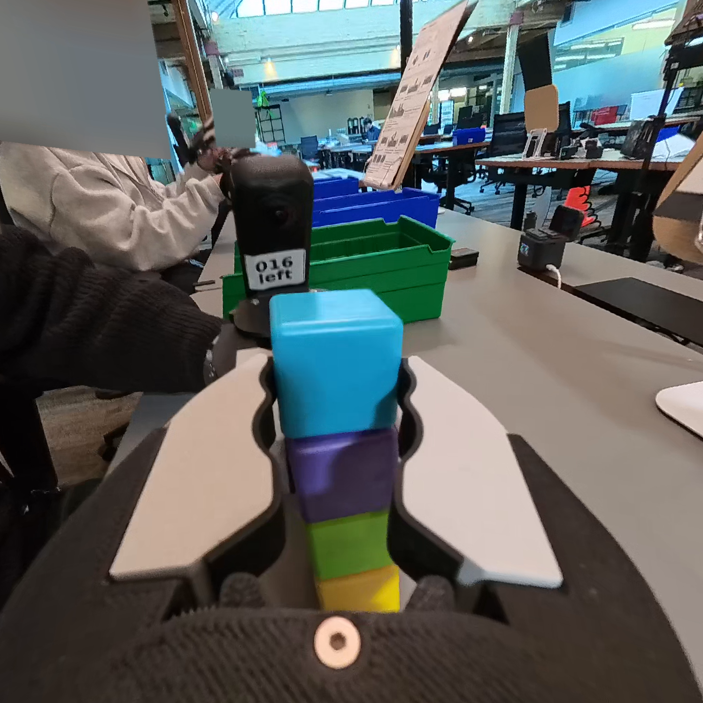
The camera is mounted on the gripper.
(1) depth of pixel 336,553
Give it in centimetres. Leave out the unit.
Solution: 15
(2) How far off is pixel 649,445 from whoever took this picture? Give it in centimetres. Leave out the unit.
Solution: 29
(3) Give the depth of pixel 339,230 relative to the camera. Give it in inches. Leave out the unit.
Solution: 25
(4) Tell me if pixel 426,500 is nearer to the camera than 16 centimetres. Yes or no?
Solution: yes
